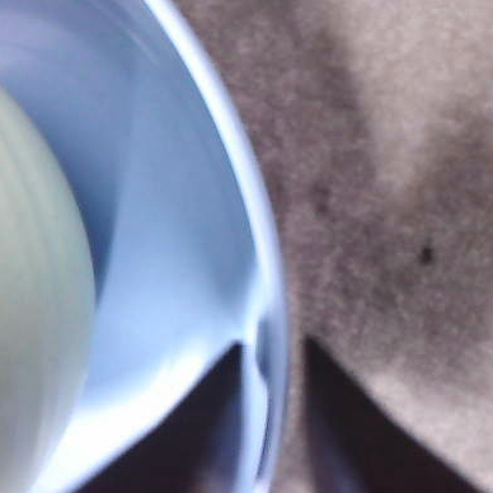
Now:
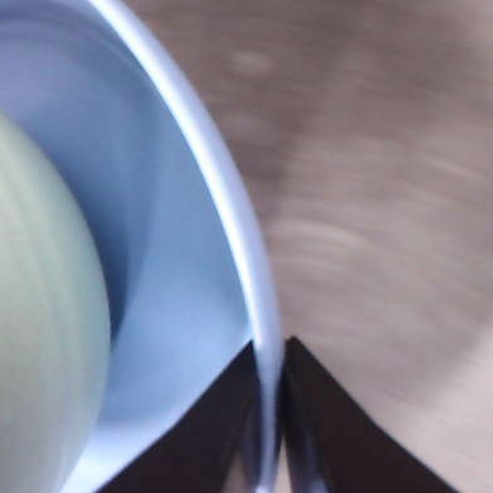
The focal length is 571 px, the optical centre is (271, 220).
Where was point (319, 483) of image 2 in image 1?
on the gripper
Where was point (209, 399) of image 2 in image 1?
on the gripper
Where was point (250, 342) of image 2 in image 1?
moved
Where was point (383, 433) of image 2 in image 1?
on the gripper
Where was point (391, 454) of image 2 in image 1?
on the gripper
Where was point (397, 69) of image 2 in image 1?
out of view
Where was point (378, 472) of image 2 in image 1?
on the gripper
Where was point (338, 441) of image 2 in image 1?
on the gripper
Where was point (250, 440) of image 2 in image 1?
on the gripper
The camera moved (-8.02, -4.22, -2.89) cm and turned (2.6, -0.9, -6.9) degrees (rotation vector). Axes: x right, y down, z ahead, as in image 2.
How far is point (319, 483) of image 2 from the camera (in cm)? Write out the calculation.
Match in image 1: it moves with the camera, so can't triangulate
Estimated depth: about 8.2 cm
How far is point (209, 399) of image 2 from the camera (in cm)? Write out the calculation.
Match in image 1: it moves with the camera, so can't triangulate
Estimated depth: about 9.4 cm
